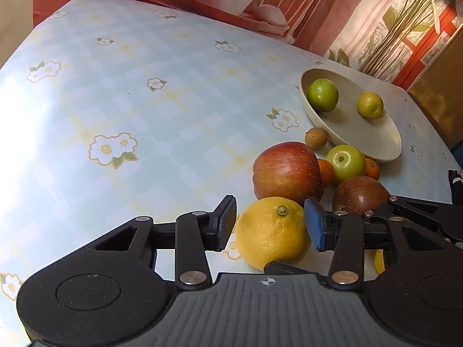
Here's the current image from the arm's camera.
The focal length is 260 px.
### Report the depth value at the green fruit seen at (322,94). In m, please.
Approximately 0.348 meters.

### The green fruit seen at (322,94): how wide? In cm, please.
It measures about 4.5 centimeters.

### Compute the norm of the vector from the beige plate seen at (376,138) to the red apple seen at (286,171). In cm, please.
Estimated: 25.7 centimeters.

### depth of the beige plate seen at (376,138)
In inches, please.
Roughly 15.9 inches from the viewpoint.

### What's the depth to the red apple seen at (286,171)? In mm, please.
About 209 millimeters from the camera.

